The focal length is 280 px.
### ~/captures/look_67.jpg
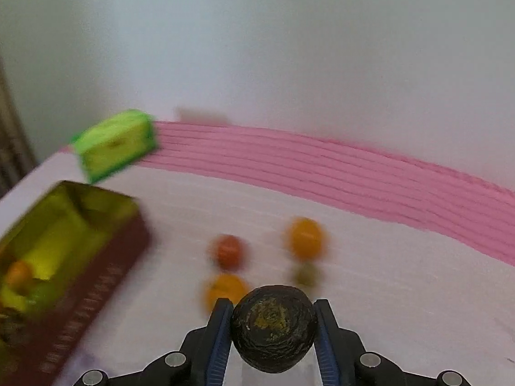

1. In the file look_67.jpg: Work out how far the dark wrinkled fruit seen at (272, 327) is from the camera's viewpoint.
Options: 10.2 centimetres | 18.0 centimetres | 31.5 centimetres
10.2 centimetres
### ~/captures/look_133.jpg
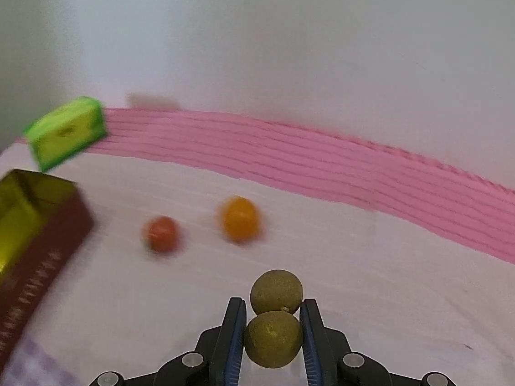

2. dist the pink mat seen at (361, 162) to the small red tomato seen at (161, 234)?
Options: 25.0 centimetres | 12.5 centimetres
25.0 centimetres
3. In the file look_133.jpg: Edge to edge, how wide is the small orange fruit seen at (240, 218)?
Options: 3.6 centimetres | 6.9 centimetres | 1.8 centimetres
3.6 centimetres
